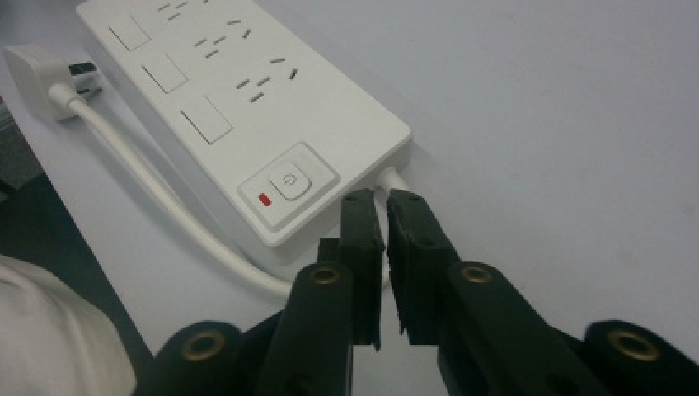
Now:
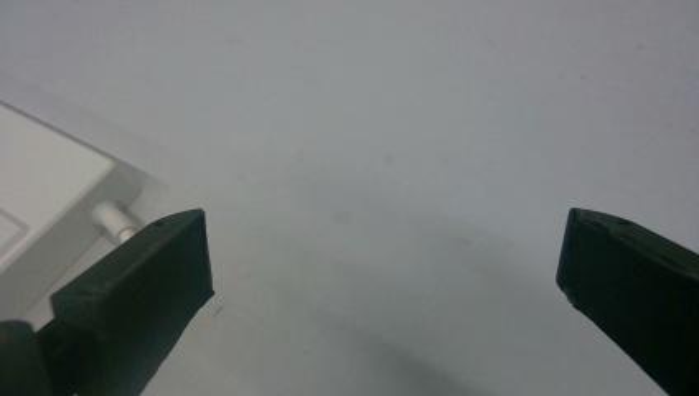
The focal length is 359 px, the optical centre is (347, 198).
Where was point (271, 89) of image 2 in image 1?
[547, 84]
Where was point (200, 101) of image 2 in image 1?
[469, 76]
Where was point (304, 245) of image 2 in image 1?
[582, 274]
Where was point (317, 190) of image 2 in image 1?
[598, 218]
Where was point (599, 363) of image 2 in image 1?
out of view
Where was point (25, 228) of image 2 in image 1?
[338, 176]
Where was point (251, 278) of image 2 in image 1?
[524, 290]
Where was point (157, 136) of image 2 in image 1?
[424, 103]
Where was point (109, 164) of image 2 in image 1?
[409, 131]
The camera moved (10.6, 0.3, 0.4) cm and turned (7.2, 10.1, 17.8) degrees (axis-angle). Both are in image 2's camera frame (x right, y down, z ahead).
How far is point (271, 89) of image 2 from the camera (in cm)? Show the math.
Same point in image 1: (547, 84)
Lens distortion: small
With the camera's turn undone = (547, 84) rotated by (-7.2, -10.1, -17.8) degrees = (434, 97)
Shift in x = 434 - 271 = 163 px
Pixels from centre = 434 - 347 = 87 px
Depth = (focal length · move right - pixels from centre · move ahead) / shift = (359 · 10.6 - 87 · 0.4) / 163 = (3805.4 - 34.8) / 163 = 3770.6 / 163 = 23.1 cm
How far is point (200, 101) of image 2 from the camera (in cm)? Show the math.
Same point in image 1: (469, 76)
Lens distortion: small
With the camera's turn undone = (469, 76) rotated by (-7.2, -10.1, -17.8) degrees = (367, 108)
Shift in x = 367 - 200 = 167 px
Pixels from centre = 367 - 347 = 20 px
Depth = (focal length · move right - pixels from centre · move ahead) / shift = (359 · 10.6 - 20 · 0.4) / 167 = (3805.4 - 8) / 167 = 3797.4 / 167 = 22.7 cm
